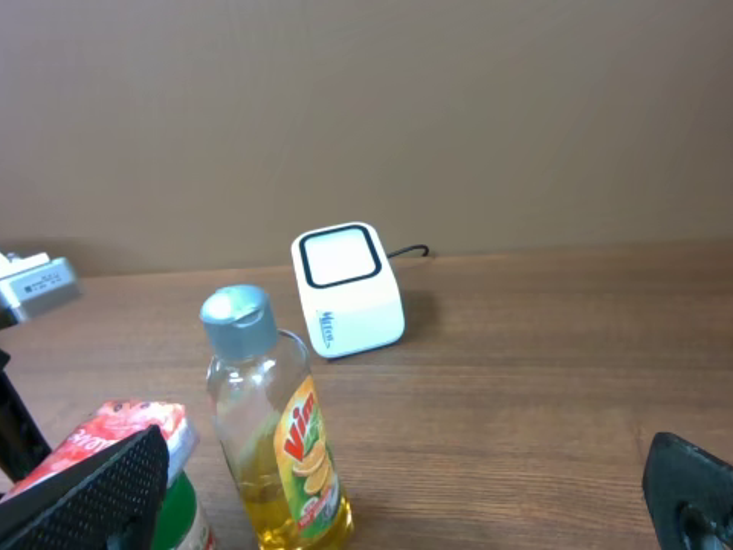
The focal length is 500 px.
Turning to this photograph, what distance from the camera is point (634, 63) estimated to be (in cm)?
48.7

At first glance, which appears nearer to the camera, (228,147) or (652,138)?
(652,138)

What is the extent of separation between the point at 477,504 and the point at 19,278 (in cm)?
28.1

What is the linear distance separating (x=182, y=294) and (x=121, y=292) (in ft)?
0.351

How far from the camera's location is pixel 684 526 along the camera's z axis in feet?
0.256

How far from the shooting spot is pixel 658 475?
0.281 feet

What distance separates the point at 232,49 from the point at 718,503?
0.625 m

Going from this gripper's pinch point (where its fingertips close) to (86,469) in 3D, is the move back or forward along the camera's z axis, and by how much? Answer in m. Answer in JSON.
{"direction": "back", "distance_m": 0.017}

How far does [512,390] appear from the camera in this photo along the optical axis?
15.07 inches

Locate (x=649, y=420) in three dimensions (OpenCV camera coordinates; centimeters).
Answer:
(19.6, 10.1, 32.7)

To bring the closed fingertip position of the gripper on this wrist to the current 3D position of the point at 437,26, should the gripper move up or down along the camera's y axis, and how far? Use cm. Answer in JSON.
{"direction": "up", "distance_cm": 29.7}

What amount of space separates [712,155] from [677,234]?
0.317 feet

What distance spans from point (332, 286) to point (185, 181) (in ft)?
1.086

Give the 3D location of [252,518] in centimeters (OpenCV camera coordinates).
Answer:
(-5.9, 12.8, 26.5)

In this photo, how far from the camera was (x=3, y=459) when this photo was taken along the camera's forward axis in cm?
25.7

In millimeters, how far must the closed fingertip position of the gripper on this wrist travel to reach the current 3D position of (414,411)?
298

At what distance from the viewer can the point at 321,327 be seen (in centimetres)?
45.3

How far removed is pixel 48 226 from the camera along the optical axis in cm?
77.0

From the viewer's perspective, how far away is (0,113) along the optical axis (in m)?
0.695

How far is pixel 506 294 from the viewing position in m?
0.519

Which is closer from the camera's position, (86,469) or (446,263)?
(86,469)

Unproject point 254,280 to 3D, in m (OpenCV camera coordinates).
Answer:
(-0.147, 0.007, 0.673)

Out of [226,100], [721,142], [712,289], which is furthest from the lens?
[226,100]

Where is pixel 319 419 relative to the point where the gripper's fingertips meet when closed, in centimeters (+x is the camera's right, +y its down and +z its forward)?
(-3.1, 4.1, 16.8)

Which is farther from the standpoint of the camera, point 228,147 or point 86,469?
point 228,147

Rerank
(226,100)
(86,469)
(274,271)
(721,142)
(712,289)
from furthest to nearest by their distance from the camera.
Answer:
(274,271) → (226,100) → (721,142) → (712,289) → (86,469)

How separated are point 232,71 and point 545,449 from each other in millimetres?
526
